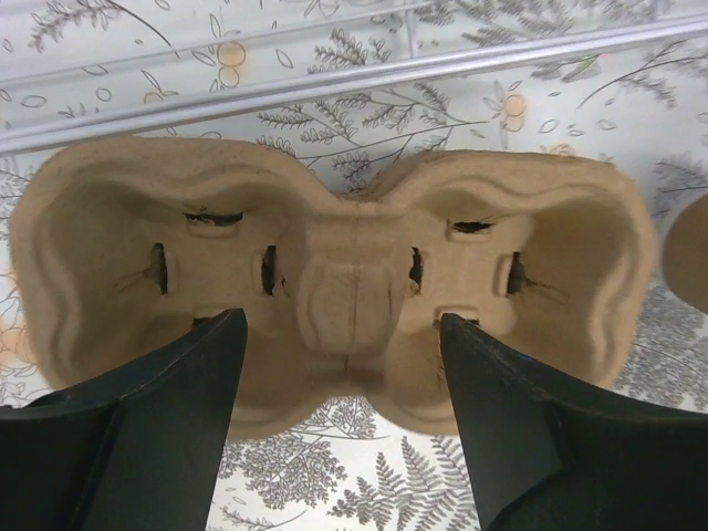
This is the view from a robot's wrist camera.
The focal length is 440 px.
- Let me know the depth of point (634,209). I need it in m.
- about 0.143 metres
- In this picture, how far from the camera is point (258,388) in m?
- about 0.164 metres
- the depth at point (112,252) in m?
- about 0.156 metres
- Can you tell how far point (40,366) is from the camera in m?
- about 0.144 metres
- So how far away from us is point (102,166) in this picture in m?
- about 0.128 metres
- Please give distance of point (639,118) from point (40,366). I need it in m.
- about 0.288 metres
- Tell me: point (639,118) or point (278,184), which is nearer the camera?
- point (278,184)
